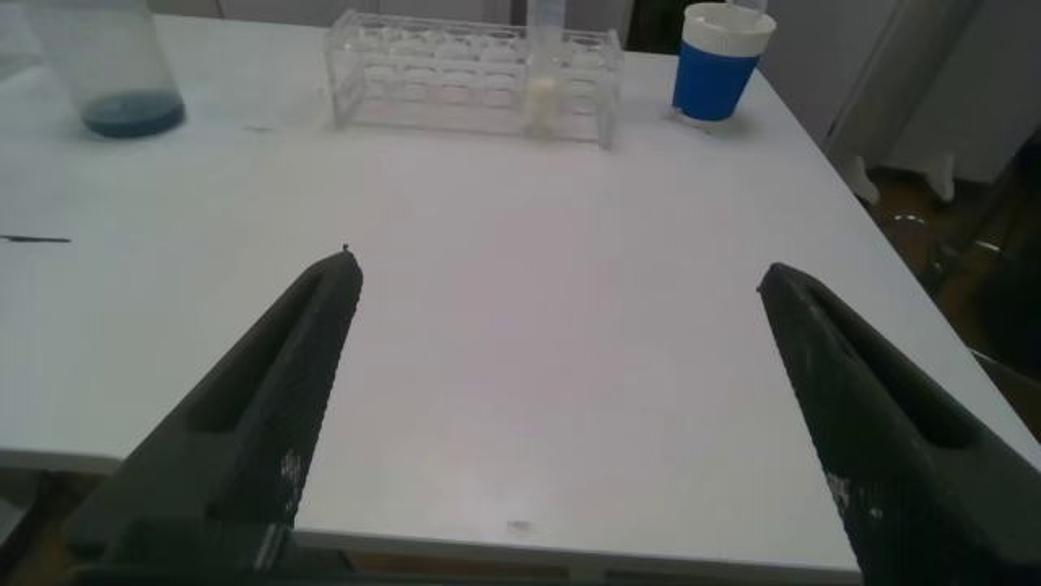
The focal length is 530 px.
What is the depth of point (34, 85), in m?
0.483
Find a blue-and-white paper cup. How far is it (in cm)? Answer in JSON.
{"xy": [721, 51], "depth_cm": 44.1}
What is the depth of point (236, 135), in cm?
43.4
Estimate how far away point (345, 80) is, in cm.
43.7
